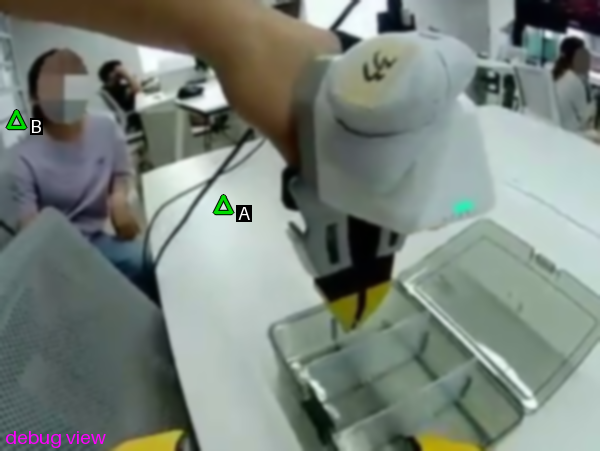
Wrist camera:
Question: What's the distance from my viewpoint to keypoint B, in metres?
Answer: Approximately 2.3 m.

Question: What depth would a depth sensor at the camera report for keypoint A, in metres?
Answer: Approximately 0.6 m.

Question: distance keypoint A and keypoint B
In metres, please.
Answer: Approximately 3.1 m.

